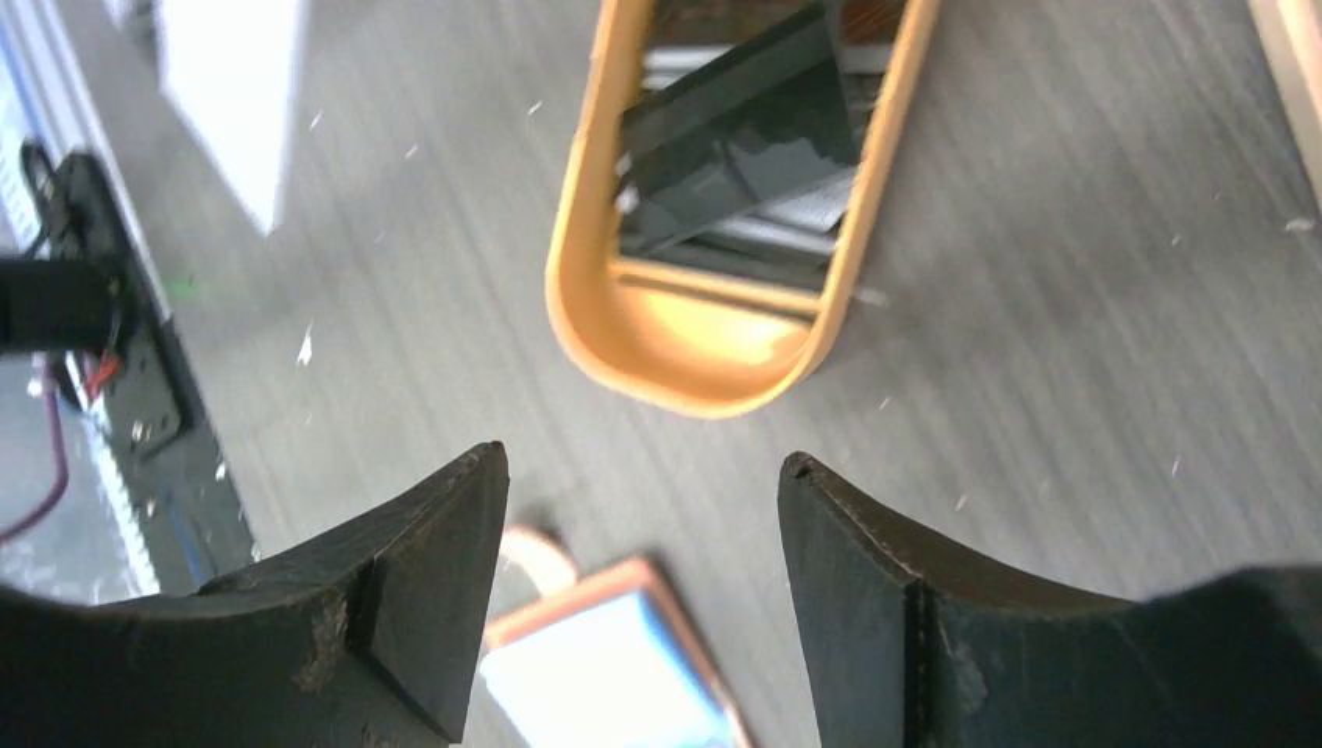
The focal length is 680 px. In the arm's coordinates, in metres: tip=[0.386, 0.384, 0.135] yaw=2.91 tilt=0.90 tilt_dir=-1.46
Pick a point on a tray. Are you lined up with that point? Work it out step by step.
Tray: at (710, 374)
Spot straight below the gripper: (767, 416)
Gap right in the picture ≈ -0.021 m
Gap up in the picture ≈ 0.016 m
Picture right, in the arm's axes = (cos(yaw), sin(yaw)) = (cos(2.91), sin(2.91)) = (-0.973, 0.230)
Picture up, in the arm's axes = (-sin(yaw), cos(yaw)) = (-0.230, -0.973)
Move = gap right * picture right + gap up * picture up = -0.021 * (-0.973, 0.230) + 0.016 * (-0.230, -0.973) = (0.017, -0.020) m
Goal = tip + move = (0.386, 0.384) + (0.017, -0.020) = (0.403, 0.364) m
Distance to move = sqrt(0.017^2 + (-0.020)^2) = 0.026 m
Lined up (within 0.02 m)? 0.026 >= 0.02, so no
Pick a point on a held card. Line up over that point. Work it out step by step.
Held card: at (226, 94)
Spot straight below the gripper: (767, 416)
Gap right in the picture ≈ -0.310 m
Gap up in the picture ≈ 0.170 m
Picture right, in the arm's axes = (cos(yaw), sin(yaw)) = (cos(2.91), sin(2.91)) = (-0.973, 0.230)
Picture up, in the arm's axes = (-sin(yaw), cos(yaw)) = (-0.230, -0.973)
Move = gap right * picture right + gap up * picture up = -0.310 * (-0.973, 0.230) + 0.170 * (-0.230, -0.973) = (0.263, -0.237) m
Goal = tip + move = (0.386, 0.384) + (0.263, -0.237) = (0.649, 0.147) m
Distance to move = sqrt(0.263^2 + (-0.237)^2) = 0.354 m
Already lined up (within 0.02 m)? 0.354 >= 0.02, so no
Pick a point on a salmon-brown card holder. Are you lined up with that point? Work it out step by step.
Salmon-brown card holder: at (608, 669)
Spot straight below the gripper: (767, 416)
Gap right in the picture ≈ -0.071 m
Gap up in the picture ≈ -0.114 m
Picture right, in the arm's axes = (cos(yaw), sin(yaw)) = (cos(2.91), sin(2.91)) = (-0.973, 0.230)
Picture up, in the arm's axes = (-sin(yaw), cos(yaw)) = (-0.230, -0.973)
Move = gap right * picture right + gap up * picture up = -0.071 * (-0.973, 0.230) + (-0.114) * (-0.230, -0.973) = (0.095, 0.095) m
Goal = tip + move = (0.386, 0.384) + (0.095, 0.095) = (0.481, 0.479) m
Distance to move = sqrt(0.095^2 + 0.095^2) = 0.134 m
Lined up (within 0.02 m)? 0.134 >= 0.02, so no
